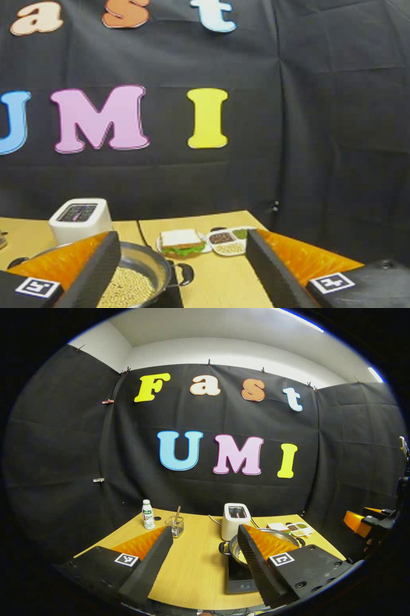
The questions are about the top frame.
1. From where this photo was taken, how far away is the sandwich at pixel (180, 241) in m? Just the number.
0.554
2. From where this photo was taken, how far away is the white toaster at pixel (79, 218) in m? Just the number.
0.515
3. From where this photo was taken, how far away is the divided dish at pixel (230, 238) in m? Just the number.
0.628
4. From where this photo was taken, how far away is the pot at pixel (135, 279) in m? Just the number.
0.401
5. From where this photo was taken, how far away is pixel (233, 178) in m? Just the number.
0.948
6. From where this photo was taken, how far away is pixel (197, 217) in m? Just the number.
0.839
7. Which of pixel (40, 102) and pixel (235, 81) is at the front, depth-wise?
pixel (40, 102)
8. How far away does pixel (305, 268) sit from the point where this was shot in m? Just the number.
0.090
